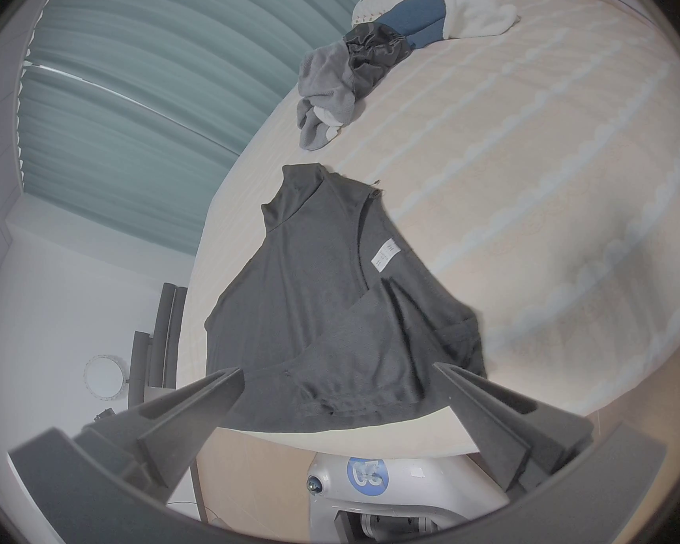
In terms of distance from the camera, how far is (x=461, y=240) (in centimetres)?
16.3

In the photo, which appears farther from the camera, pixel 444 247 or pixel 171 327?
pixel 171 327

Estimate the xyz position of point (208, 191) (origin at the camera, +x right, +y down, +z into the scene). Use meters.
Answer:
(-1.283, -0.787, 1.689)

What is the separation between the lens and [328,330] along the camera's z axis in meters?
0.220

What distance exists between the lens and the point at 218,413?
0.065 metres

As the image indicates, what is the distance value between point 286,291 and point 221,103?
165.8cm

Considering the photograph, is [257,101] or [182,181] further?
[182,181]

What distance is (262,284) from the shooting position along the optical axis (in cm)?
37.2

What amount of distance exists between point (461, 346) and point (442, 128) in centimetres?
23.7

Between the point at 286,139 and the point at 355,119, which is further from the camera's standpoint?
the point at 286,139

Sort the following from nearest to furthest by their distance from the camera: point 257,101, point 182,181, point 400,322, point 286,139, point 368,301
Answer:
point 400,322 → point 368,301 → point 286,139 → point 257,101 → point 182,181

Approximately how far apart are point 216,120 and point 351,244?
1.731 meters

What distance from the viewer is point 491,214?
14.8cm

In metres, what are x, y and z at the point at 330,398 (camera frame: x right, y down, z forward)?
(-0.008, 0.125, 0.184)

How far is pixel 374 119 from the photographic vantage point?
29.1cm

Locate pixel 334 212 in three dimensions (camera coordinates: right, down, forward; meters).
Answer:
(-0.007, -0.083, 0.282)

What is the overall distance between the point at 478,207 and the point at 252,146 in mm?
1238

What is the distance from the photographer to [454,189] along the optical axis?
6.99 inches

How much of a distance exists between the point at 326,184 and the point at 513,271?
0.276 meters

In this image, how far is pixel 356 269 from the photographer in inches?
9.05

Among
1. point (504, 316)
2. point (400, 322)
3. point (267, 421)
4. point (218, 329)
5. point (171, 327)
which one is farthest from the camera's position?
point (171, 327)

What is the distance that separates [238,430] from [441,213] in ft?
1.577

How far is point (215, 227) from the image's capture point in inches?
35.73
